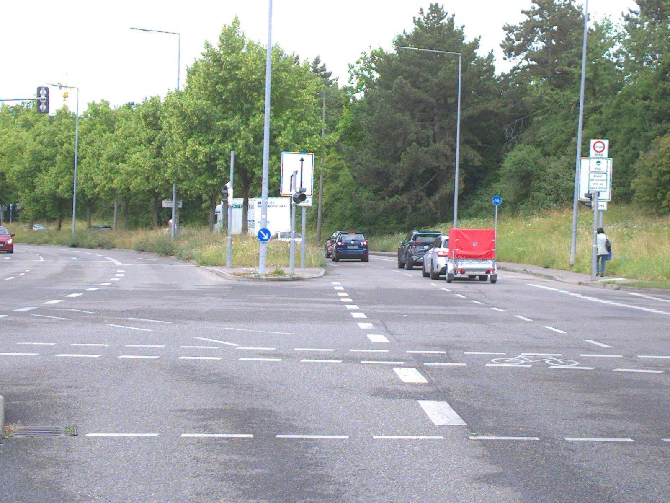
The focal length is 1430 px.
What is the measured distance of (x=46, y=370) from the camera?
1476cm

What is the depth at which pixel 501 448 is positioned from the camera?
9873 millimetres

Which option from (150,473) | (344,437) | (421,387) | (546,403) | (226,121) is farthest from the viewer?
(226,121)

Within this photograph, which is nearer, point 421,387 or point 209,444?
point 209,444

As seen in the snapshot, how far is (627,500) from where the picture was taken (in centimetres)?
816

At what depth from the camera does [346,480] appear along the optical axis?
8.54 m

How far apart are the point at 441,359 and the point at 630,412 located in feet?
16.3

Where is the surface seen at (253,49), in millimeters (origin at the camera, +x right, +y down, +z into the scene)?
(-3604, -8830, 63195)

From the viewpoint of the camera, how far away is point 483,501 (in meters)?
7.98

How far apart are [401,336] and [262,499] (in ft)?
42.0

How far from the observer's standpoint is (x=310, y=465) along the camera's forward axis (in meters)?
9.20

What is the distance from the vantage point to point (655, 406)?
1235 cm

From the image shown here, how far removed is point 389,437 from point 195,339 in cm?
940

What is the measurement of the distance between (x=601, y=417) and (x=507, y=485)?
333 centimetres

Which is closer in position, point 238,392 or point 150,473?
point 150,473

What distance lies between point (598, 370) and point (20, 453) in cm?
789

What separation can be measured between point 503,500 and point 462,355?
368 inches

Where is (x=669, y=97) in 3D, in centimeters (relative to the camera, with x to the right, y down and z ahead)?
(1798, -821, 7710)

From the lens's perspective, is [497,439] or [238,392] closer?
[497,439]

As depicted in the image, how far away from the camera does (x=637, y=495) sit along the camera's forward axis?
27.1 ft

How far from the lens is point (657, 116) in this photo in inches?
3122

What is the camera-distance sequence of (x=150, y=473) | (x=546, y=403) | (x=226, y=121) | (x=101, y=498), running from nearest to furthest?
(x=101, y=498) < (x=150, y=473) < (x=546, y=403) < (x=226, y=121)

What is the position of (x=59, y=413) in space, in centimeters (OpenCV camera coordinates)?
(-216, 126, 1127)
